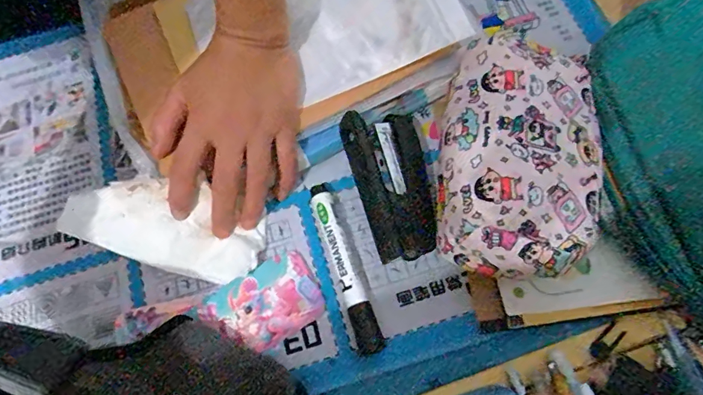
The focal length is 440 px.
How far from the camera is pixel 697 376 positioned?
0.297 m

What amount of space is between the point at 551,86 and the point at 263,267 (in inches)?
9.54

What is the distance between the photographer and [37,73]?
426 millimetres

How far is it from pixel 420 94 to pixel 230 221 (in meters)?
0.187

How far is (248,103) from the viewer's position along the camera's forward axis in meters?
0.335

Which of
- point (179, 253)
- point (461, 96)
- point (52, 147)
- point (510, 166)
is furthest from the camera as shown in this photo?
point (52, 147)

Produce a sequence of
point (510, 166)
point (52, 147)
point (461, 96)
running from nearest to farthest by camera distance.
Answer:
point (510, 166)
point (461, 96)
point (52, 147)

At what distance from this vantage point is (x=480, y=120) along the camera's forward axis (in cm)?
28.7

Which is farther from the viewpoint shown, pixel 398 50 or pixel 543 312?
pixel 398 50

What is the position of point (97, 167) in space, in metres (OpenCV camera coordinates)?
(-0.217, -0.026, 0.378)

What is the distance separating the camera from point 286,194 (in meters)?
0.351

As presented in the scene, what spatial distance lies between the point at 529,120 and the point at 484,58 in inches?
2.19

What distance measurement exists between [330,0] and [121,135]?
210mm

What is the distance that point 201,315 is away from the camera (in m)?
0.326

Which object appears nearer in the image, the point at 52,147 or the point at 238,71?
the point at 238,71

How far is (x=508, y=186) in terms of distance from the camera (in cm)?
26.3

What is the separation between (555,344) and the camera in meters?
0.307

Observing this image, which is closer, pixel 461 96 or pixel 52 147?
pixel 461 96

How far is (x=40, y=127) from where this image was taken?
39.8cm

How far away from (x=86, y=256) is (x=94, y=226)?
0.041m

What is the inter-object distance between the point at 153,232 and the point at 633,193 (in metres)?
0.348

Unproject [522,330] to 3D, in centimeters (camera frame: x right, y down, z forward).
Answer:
(11.9, 9.3, 30.7)

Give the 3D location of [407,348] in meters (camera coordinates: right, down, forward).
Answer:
(0.040, 0.107, 0.315)
